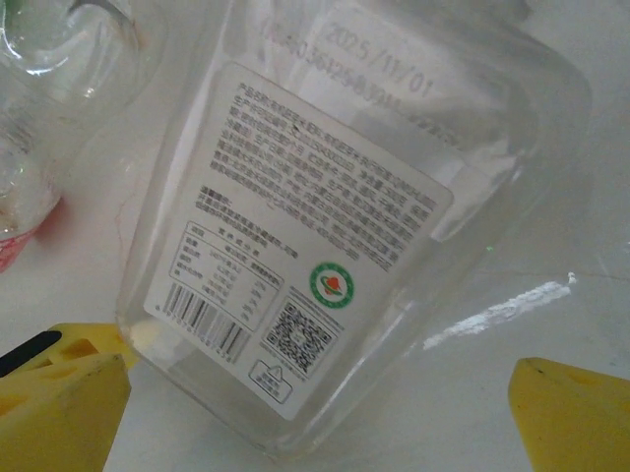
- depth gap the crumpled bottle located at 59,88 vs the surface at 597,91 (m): 0.069
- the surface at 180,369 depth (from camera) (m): 0.139
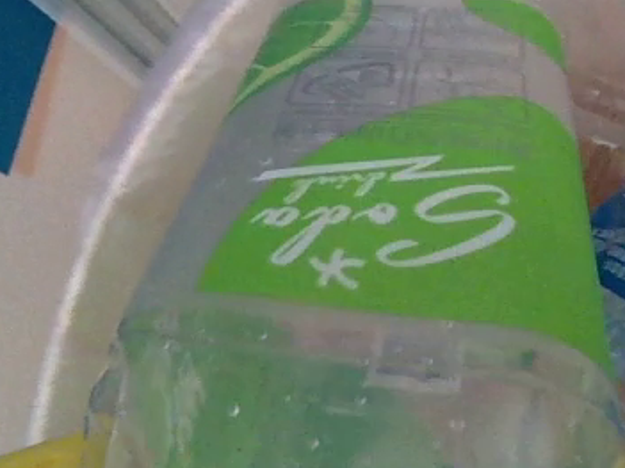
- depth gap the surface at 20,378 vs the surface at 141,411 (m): 0.334
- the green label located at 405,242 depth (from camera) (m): 0.081
